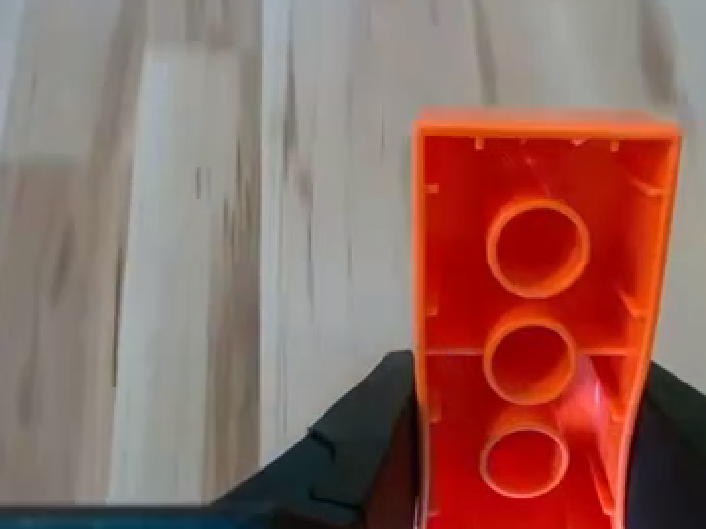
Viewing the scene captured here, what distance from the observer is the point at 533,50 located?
0.851ft

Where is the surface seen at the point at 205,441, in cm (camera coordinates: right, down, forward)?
(-4.4, 5.4, 20.2)

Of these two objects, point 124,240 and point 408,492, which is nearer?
point 408,492

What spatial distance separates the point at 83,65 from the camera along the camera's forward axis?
25.0cm

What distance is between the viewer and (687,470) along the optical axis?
0.07 metres

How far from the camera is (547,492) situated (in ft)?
0.31

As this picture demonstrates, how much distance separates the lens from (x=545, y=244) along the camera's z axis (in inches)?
3.22

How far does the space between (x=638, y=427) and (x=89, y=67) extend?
0.23 metres

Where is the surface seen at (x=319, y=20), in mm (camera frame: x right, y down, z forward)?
(-12, -97, 261)

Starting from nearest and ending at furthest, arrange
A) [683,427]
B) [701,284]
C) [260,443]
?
1. [683,427]
2. [260,443]
3. [701,284]

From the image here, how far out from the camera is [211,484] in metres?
0.20

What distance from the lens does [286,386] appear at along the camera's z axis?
209 millimetres

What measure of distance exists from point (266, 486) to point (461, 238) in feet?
0.13

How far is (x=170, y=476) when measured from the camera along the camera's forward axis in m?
0.20

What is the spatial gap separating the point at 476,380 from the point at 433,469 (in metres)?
0.01

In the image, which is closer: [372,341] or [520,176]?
[520,176]

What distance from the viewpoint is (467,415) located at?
0.09 metres

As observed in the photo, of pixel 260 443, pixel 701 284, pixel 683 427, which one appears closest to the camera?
pixel 683 427

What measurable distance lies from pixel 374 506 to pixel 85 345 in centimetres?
17.1

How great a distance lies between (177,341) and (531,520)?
146 mm

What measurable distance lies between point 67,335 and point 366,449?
16.8cm

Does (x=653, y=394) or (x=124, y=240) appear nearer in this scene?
(x=653, y=394)

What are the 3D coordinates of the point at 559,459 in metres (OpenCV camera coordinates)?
(0.030, 0.028, 0.089)
